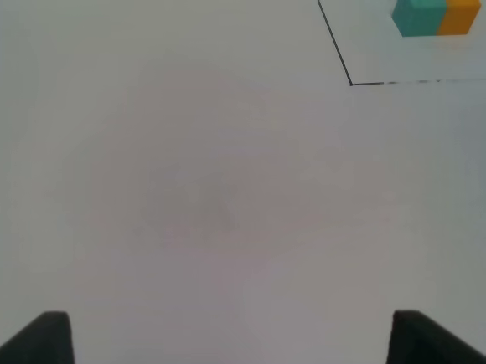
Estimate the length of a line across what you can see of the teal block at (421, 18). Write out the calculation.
Actual span ≈ 5.2 cm
Opposite edges: (393, 18), (442, 18)
Span in pixels = 442 − 393 = 49 px
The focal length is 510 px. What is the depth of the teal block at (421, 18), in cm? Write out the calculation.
Depth = focal length × actual span / span in pixels = 510 × 5.2 / 49 = 54.1 cm
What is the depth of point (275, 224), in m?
0.404
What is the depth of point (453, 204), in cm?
42.3
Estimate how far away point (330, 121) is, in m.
0.475
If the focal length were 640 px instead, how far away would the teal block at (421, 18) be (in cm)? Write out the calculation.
Depth = focal length × actual span / span in pixels = 640 × 5.2 / 49 = 67.9 cm
